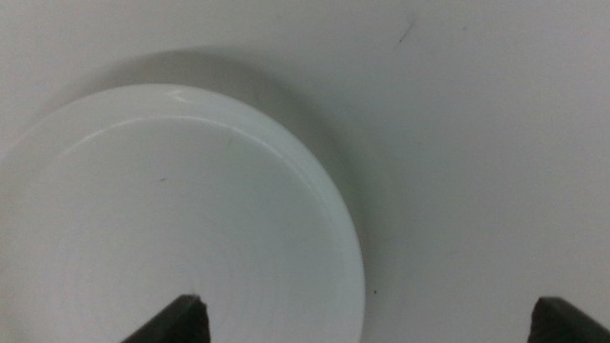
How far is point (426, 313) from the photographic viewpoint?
0.246 metres

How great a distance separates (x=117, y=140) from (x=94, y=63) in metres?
0.040

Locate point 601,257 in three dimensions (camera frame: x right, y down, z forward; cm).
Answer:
(12.9, 3.7, 24.0)

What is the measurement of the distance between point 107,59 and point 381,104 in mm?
127

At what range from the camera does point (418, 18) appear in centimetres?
25.6

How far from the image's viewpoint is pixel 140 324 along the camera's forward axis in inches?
9.98

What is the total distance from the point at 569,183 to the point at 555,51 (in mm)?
58

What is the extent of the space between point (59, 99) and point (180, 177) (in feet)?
0.227

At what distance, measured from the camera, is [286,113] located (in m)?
0.256

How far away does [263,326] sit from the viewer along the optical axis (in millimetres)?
248

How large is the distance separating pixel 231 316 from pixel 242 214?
45 mm

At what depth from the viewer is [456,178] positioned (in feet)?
0.816

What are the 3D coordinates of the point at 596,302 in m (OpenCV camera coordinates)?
(0.126, 0.057, 0.239)

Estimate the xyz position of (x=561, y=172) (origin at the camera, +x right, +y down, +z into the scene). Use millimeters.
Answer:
(113, 0, 244)

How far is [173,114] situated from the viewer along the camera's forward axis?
25.4 centimetres

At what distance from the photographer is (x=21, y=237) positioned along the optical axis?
0.258 meters

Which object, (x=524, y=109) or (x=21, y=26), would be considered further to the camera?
(x=21, y=26)

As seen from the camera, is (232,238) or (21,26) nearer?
(232,238)

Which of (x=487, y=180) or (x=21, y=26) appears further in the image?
(x=21, y=26)

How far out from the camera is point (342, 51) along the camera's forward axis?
25.8 centimetres

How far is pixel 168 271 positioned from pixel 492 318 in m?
0.144
